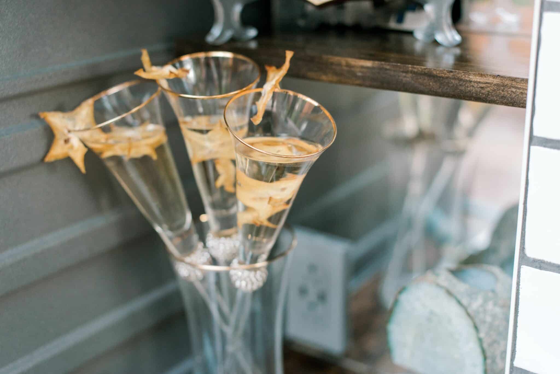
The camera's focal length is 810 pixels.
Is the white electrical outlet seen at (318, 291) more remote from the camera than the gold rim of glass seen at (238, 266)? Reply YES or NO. YES
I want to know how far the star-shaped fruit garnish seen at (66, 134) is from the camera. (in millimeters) 532 mm
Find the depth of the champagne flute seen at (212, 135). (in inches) 20.9 in
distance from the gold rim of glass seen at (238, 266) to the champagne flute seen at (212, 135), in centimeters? 9.3 cm
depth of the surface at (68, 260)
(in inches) 22.8 in
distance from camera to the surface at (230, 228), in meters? 0.576 m
